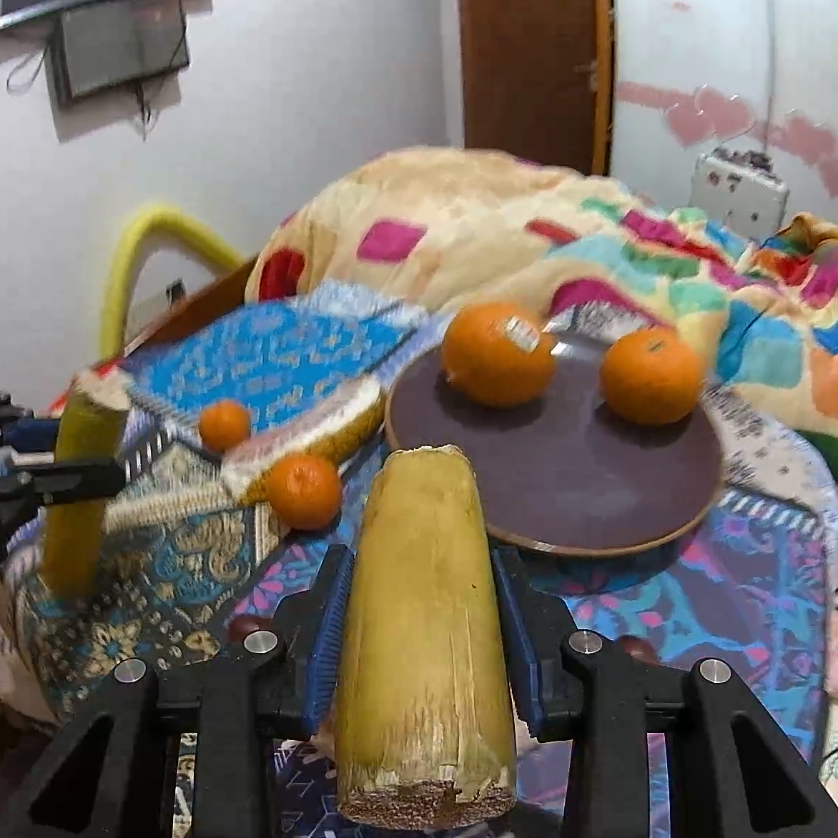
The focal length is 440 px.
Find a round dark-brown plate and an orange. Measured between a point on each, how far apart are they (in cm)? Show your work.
Round dark-brown plate: pixel (571, 479), depth ≈ 22.0 cm
Orange: pixel (495, 350), depth ≈ 22.9 cm
Difference in the image plane ≈ 7.8 cm
Depth difference = 22.9 − 22.0 = 0.9 cm
Total distance = √(difference in the image plane² + depth difference²) = √(7.8² + 0.9²) = 7.9 cm
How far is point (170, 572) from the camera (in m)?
0.192
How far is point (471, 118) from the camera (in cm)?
212.3
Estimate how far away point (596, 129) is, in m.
1.398
